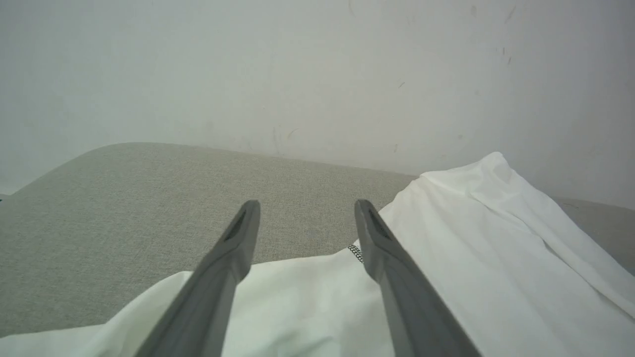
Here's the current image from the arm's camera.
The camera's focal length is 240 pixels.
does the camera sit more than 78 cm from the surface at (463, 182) No.
